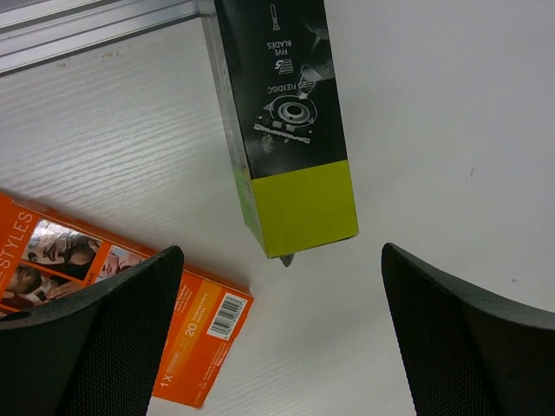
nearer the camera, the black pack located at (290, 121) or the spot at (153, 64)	The black pack located at (290, 121)
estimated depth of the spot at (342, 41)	27 cm
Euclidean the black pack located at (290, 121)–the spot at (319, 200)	4 cm
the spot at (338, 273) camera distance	30 cm
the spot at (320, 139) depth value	18 cm
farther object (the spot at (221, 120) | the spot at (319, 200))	The spot at (221, 120)
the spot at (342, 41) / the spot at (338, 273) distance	19 cm
